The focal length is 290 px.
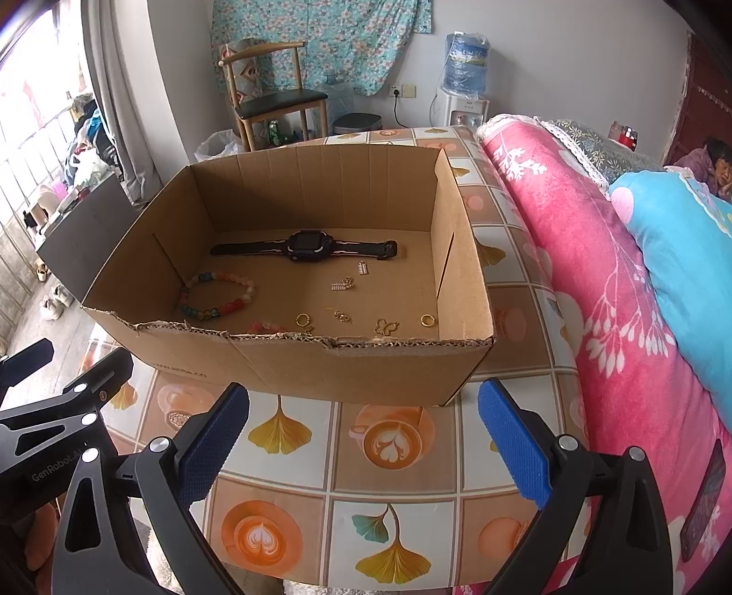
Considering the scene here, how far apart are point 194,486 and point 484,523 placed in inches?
8.00

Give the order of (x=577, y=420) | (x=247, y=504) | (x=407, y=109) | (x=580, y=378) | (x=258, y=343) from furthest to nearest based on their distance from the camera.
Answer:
(x=407, y=109) > (x=580, y=378) > (x=577, y=420) > (x=247, y=504) > (x=258, y=343)

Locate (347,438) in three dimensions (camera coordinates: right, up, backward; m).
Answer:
(-0.014, -0.109, -0.203)

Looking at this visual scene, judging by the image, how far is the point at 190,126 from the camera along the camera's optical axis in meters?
1.20

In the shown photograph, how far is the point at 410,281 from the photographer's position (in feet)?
0.96

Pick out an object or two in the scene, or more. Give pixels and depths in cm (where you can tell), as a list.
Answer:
- black watch [302,249]: 30.8 cm
- ring [303,319]
- pink blanket [599,277]: 26.5 cm

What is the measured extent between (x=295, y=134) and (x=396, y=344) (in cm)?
189.9

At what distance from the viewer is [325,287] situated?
29.1 centimetres

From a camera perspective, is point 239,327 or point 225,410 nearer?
point 225,410

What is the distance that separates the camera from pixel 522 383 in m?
0.22

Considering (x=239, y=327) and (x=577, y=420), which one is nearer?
(x=577, y=420)

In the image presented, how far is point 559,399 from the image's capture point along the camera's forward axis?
201mm

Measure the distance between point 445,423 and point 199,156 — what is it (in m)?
1.71

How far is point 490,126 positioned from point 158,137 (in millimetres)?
1645

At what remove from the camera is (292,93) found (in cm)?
110.5

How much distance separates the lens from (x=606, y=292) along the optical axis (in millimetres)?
251

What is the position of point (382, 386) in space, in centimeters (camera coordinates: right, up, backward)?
(1.0, -5.7, -17.9)

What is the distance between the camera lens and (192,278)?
0.30 metres
